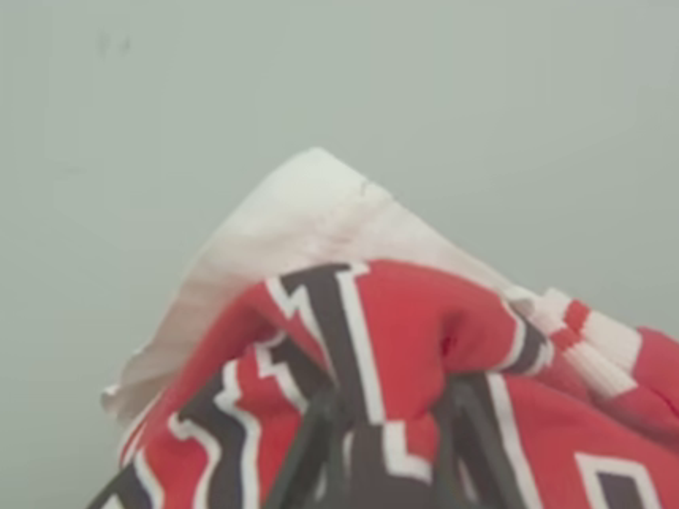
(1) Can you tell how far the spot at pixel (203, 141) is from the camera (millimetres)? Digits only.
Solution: 463
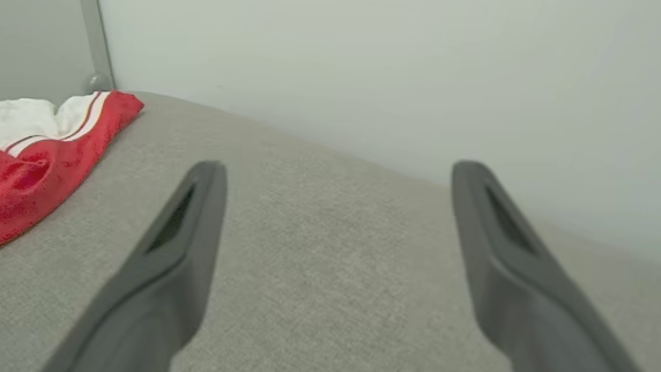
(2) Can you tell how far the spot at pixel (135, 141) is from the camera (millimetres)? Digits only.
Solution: 533
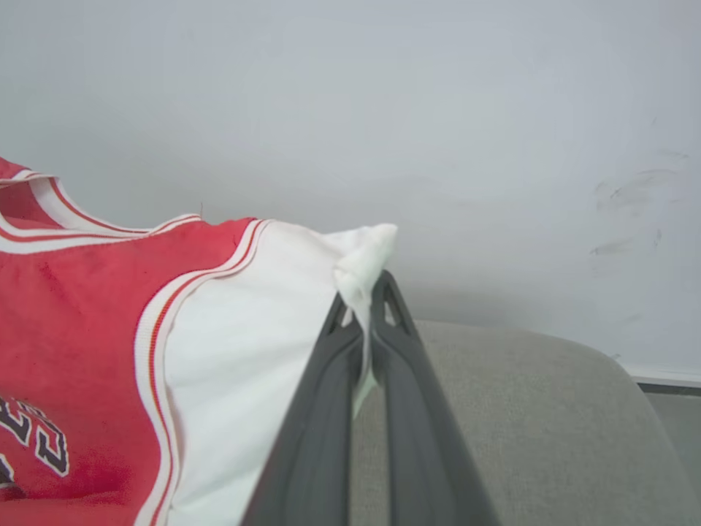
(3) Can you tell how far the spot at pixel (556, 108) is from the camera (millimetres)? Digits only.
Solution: 367
